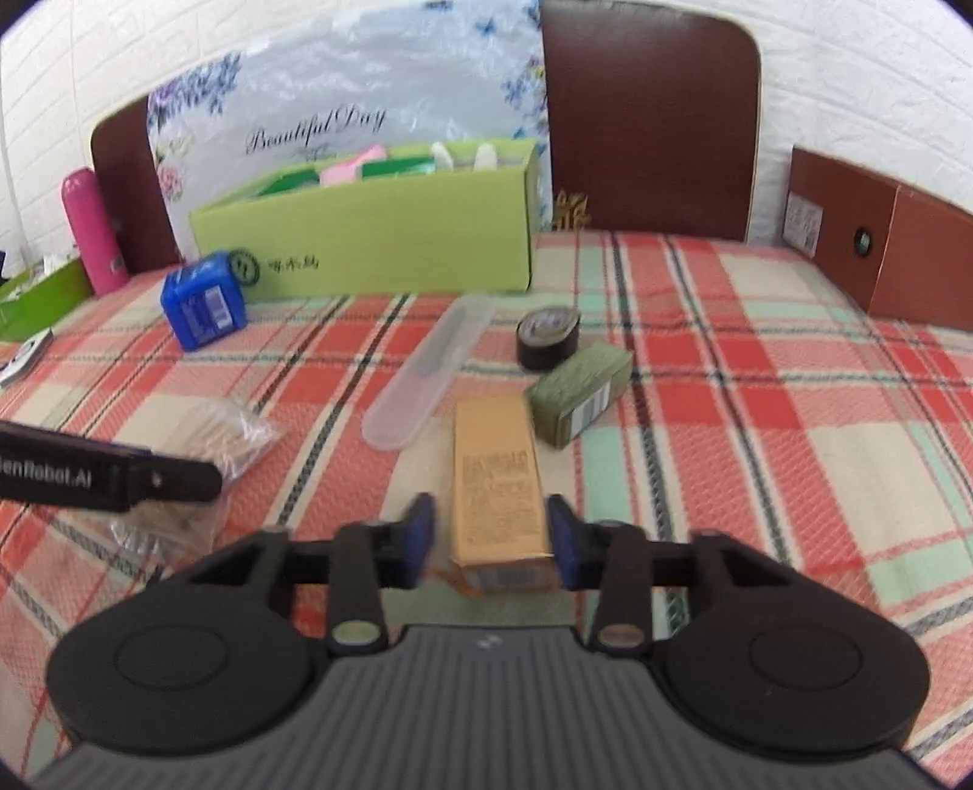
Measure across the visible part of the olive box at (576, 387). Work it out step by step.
Real size ≈ 3.1 cm
Endpoints: (558, 367), (601, 414)
Size in pixels = √((601 - 558)² + (414 - 367)²) = 64 px
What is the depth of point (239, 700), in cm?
3.8
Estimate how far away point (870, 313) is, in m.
0.263
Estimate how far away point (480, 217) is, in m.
0.276
